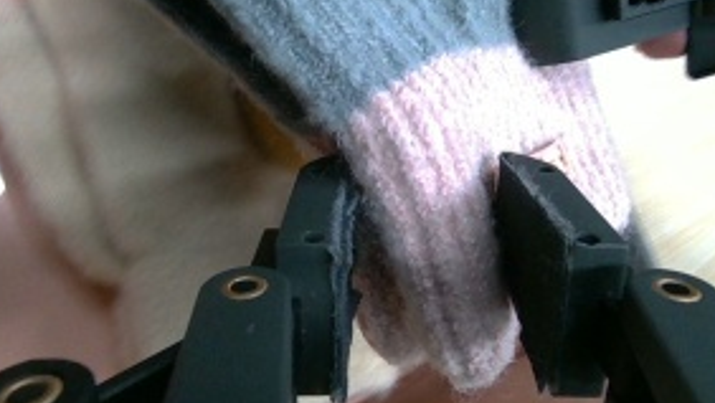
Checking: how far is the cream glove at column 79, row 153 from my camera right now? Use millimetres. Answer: 181 mm.
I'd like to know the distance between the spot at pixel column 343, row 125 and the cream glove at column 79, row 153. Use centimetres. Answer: 12.8 cm.
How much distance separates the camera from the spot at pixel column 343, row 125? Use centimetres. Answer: 8.8 cm.
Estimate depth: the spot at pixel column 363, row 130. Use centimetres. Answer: 8.8 cm.
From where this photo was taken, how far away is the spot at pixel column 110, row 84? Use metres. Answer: 0.189 m.
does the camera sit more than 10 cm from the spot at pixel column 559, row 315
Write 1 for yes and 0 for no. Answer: 0
